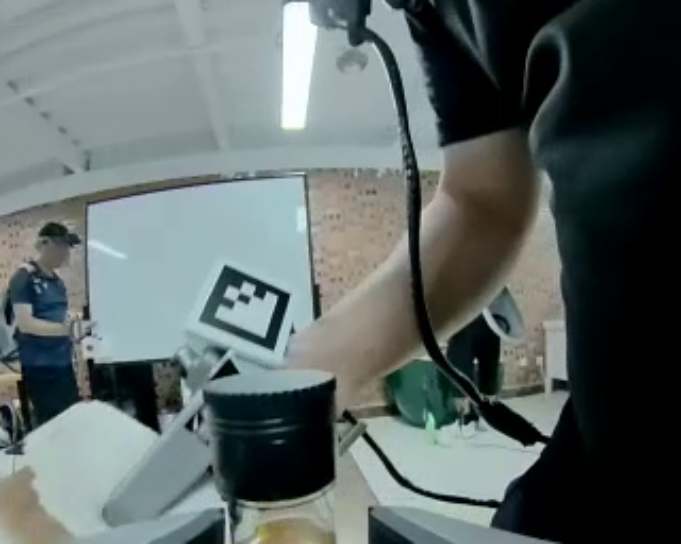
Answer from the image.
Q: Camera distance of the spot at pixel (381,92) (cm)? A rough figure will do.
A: 289 centimeters.
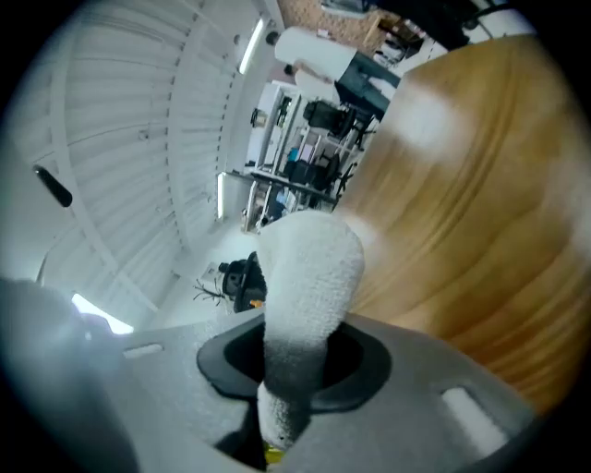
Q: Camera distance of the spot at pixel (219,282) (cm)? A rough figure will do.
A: 265 centimeters.
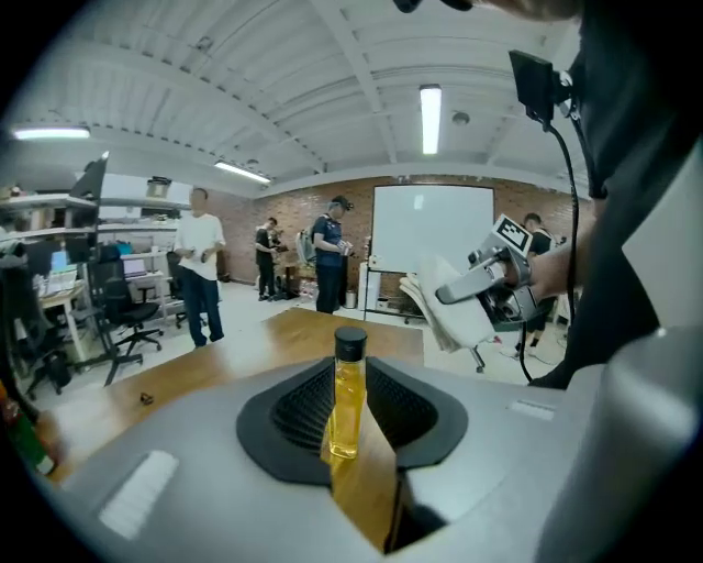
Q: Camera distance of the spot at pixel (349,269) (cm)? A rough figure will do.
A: 325 centimeters.
